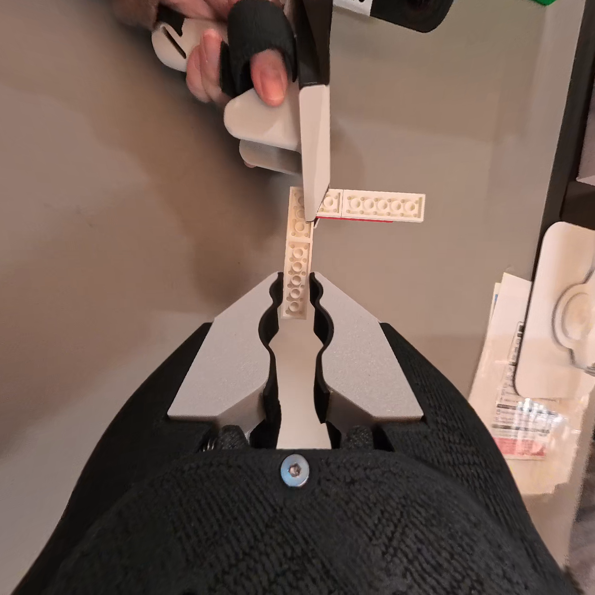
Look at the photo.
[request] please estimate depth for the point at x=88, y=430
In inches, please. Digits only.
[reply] 7.7
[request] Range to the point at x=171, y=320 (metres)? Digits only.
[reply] 0.204
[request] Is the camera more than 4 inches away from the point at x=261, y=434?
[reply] yes
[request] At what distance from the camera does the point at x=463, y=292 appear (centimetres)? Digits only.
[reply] 28.3
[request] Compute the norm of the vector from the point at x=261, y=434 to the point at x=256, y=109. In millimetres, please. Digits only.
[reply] 252
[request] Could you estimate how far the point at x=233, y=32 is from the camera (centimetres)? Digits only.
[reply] 12.1
